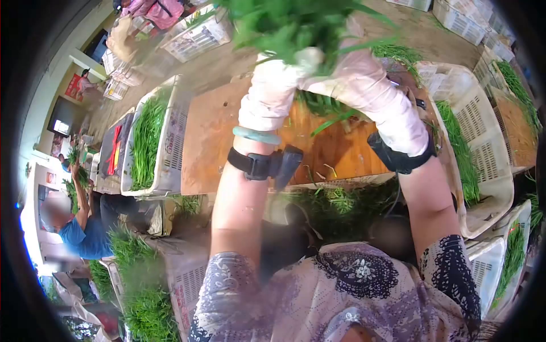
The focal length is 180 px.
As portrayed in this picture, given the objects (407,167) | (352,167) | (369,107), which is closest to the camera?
(369,107)

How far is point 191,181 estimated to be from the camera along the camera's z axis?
528 mm

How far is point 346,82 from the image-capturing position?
0.162 metres

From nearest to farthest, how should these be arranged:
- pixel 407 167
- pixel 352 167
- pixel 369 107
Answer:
pixel 369 107, pixel 407 167, pixel 352 167

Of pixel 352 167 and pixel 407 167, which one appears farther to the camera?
pixel 352 167

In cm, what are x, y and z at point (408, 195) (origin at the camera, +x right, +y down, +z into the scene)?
(19.3, 3.7, 21.9)

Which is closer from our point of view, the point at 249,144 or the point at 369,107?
the point at 369,107

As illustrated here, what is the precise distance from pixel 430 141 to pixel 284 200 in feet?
2.265

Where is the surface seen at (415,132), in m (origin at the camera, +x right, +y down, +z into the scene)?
(0.156, -0.046, 0.160)

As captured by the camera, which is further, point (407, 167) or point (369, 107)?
point (407, 167)

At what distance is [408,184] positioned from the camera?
208 mm

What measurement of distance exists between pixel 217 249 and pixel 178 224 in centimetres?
89.7

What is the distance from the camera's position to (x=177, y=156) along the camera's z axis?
77.8 cm

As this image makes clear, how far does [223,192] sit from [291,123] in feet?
1.007

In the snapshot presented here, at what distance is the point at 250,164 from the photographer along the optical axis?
0.228 meters

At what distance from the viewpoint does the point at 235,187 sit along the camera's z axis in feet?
0.772

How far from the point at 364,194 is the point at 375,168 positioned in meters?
0.312

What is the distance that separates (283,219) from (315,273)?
0.545 m

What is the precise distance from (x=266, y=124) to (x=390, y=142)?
158 mm

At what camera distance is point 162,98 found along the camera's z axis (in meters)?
0.757

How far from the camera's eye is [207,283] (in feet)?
0.586

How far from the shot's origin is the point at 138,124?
74.8 centimetres

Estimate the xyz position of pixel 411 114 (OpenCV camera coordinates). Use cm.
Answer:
(14.7, -6.6, 15.6)
